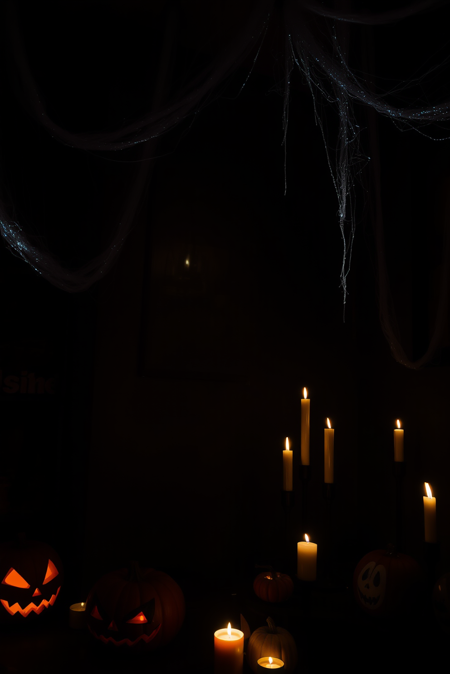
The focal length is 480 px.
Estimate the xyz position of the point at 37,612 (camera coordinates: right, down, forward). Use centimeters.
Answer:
(-59, 87, 152)

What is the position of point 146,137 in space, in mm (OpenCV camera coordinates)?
(-242, -618, 1489)

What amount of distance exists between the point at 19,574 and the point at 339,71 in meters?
1.77

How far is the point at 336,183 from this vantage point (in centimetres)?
221

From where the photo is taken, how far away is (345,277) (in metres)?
2.18

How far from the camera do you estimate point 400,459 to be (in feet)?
5.44

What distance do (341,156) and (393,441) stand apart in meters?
1.04

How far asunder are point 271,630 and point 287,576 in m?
0.28

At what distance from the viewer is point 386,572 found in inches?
56.0

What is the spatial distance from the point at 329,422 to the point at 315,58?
1.15 meters

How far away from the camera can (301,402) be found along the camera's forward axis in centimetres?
179

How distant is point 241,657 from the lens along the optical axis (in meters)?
1.23

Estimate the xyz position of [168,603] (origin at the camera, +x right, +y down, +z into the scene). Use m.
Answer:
(-0.17, 0.78, 1.41)

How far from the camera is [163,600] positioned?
55.5 inches

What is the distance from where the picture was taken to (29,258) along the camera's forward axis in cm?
160
